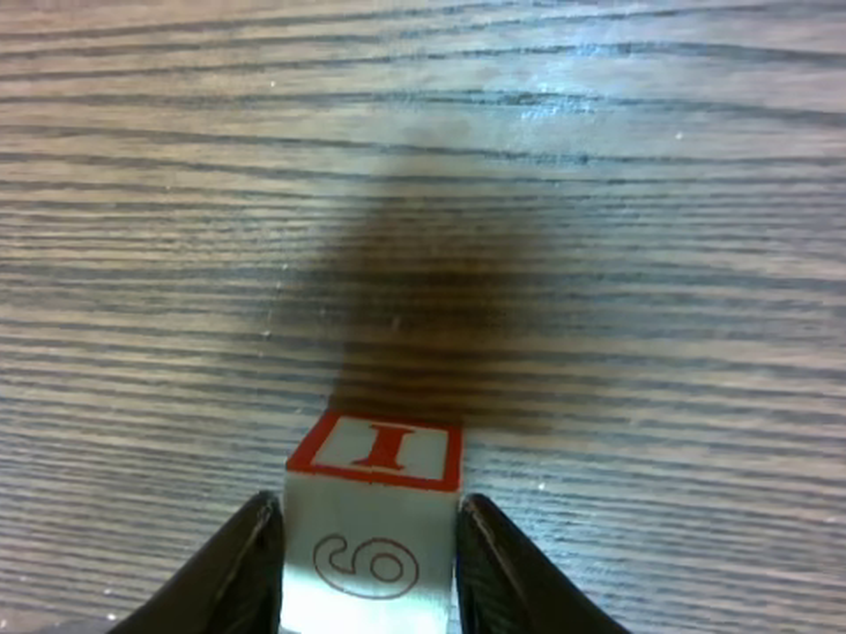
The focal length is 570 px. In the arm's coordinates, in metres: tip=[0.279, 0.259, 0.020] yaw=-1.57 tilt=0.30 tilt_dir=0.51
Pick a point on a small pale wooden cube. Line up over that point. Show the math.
Small pale wooden cube: pixel (376, 446)
Where the gripper would land: (365, 524)
Gap right in the image: about 0.000 m
Gap up in the image: about 0.009 m
Image right, in the arm's axes = (cos(yaw), sin(yaw)) = (cos(-1.57), sin(-1.57)) = (0.001, -1.000)
Image up, in the arm's axes = (-sin(yaw), cos(yaw)) = (1.000, 0.001)
Move = gap right * image right + gap up * image up = 0.000 * (0.001, -1.000) + 0.009 * (1.000, 0.001) = (0.009, 0.000) m
Goal = tip + move = (0.279, 0.259) + (0.009, 0.000) = (0.288, 0.259) m
Length of the move = sqrt(0.009^2 + 0.000^2) = 0.009 m
Lined up before the move (within 0.02 m)? 0.009 < 0.02, so yes
